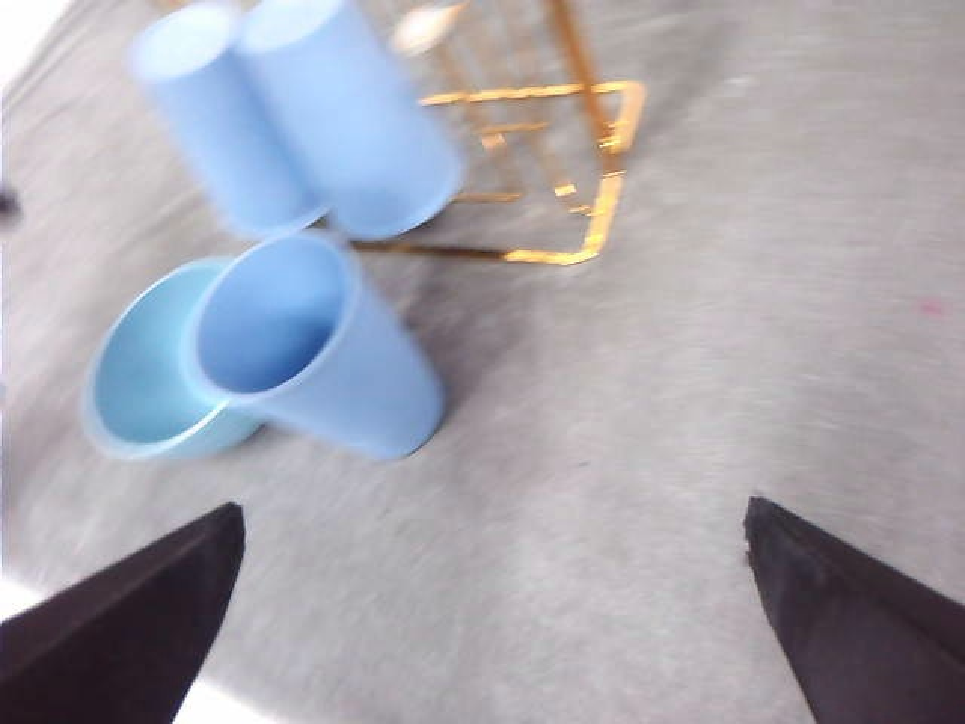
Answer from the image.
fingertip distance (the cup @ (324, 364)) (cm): 16
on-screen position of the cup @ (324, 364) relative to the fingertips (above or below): above
